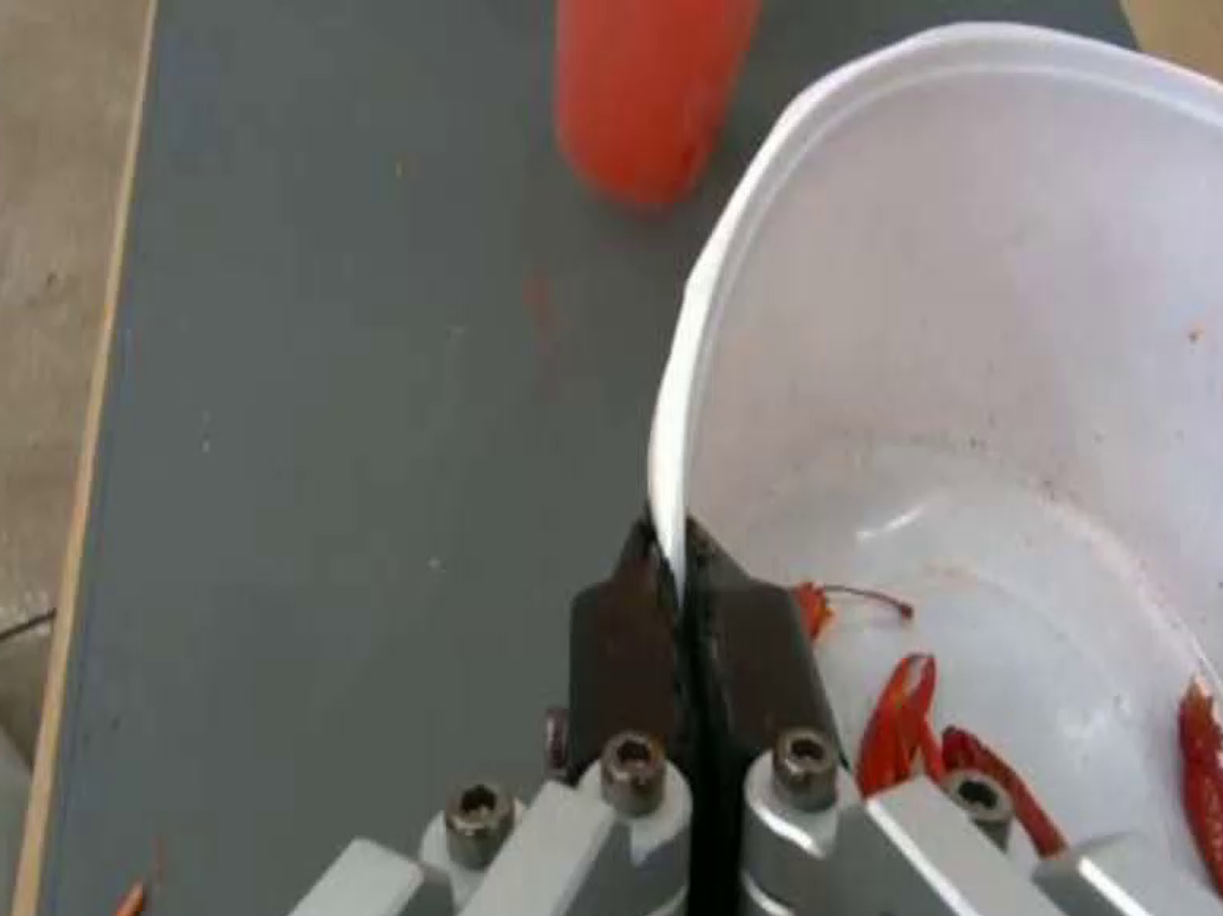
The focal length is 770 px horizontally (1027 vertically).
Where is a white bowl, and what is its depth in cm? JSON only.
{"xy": [1043, 318], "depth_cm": 20.4}
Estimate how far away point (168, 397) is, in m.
0.212
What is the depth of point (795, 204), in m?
0.175
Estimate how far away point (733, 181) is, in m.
0.266
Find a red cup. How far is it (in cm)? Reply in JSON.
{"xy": [646, 79], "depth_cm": 22.3}
